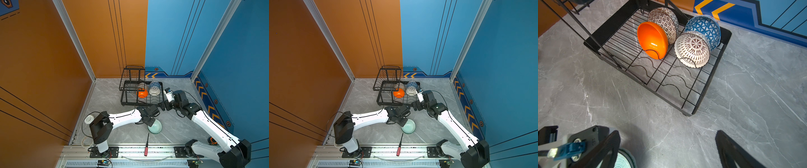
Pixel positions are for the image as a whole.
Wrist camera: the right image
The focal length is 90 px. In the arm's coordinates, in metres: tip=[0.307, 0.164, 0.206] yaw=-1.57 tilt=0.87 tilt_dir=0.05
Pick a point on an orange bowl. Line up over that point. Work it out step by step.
Orange bowl: at (653, 39)
Spot straight below the gripper: (671, 127)
Error right in the image ≈ -0.060 m
Error up in the image ≈ 0.261 m
Image right, in the arm's axes = (cos(yaw), sin(yaw)) = (cos(-1.57), sin(-1.57)) = (0.001, -1.000)
Image up, in the arm's axes = (-sin(yaw), cos(yaw)) = (1.000, 0.001)
Move = error right * image right + error up * image up = -0.060 * (0.001, -1.000) + 0.261 * (1.000, 0.001) = (0.261, 0.060) m
Target = tip + move = (0.307, 0.164) + (0.261, 0.060) = (0.568, 0.224) m
Distance to move = sqrt(0.261^2 + 0.060^2) = 0.268 m
Lined up to begin with (within 0.02 m)? 0.268 >= 0.02, so no
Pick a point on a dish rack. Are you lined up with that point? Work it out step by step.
Dish rack: at (727, 34)
Spot straight below the gripper: (671, 127)
Error right in the image ≈ 0.188 m
Error up in the image ≈ 0.262 m
Image right, in the arm's axes = (cos(yaw), sin(yaw)) = (cos(-1.57), sin(-1.57)) = (0.001, -1.000)
Image up, in the arm's axes = (-sin(yaw), cos(yaw)) = (1.000, 0.001)
Move = error right * image right + error up * image up = 0.188 * (0.001, -1.000) + 0.262 * (1.000, 0.001) = (0.262, -0.188) m
Target = tip + move = (0.307, 0.164) + (0.262, -0.188) = (0.569, -0.024) m
Distance to move = sqrt(0.262^2 + (-0.188)^2) = 0.322 m
Lined up (within 0.02 m)? 0.322 >= 0.02, so no
